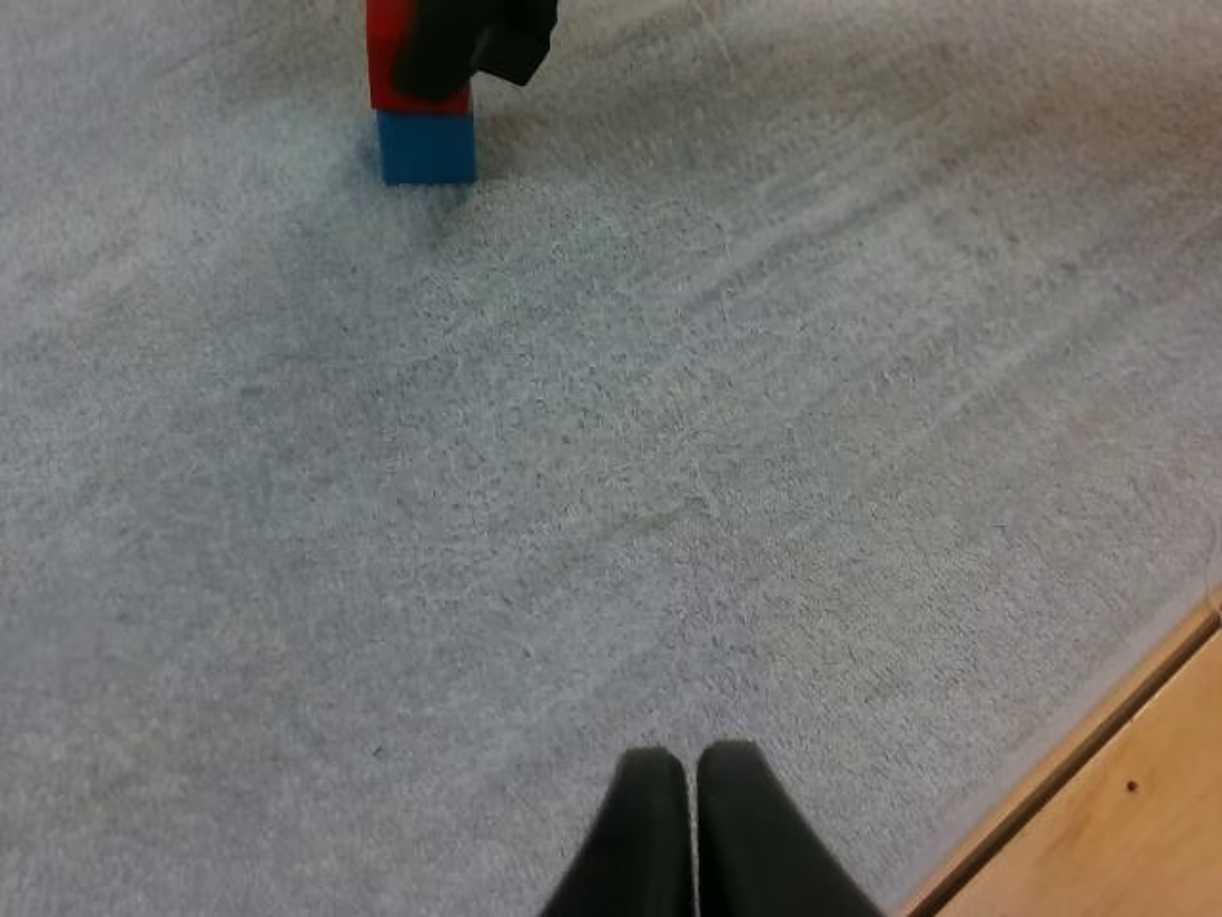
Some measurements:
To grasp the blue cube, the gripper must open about 3.9 centimetres.
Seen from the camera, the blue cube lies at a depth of 50.0 centimetres.
